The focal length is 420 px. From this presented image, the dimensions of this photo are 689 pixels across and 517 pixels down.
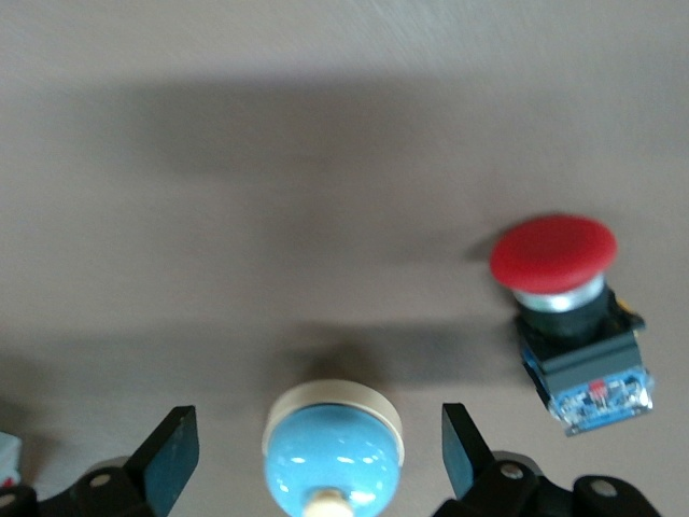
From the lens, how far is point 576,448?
0.648 ft

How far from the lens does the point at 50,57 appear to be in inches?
5.29

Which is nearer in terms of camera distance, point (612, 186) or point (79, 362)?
point (612, 186)

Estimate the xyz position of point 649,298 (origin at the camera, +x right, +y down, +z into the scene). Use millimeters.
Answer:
(120, 15, 163)

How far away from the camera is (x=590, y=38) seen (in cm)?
12.7

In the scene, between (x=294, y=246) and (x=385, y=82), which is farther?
(x=294, y=246)

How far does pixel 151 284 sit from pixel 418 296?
0.354 ft

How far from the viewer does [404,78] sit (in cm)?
13.3

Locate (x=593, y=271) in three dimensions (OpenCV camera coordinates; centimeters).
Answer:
(7.3, 0.3, 12.2)

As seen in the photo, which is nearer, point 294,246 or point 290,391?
point 294,246

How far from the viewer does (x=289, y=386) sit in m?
0.189

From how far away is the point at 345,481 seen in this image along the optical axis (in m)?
0.165

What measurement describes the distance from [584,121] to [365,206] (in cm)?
7.8

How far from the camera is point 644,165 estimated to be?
14.2 cm

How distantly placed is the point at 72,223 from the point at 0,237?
0.102ft

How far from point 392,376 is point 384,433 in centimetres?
2.4

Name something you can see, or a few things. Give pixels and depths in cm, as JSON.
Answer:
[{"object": "red push button", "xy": [566, 313], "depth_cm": 13.4}, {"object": "bell", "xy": [333, 458], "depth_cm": 16.5}]

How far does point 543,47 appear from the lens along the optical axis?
0.421 feet
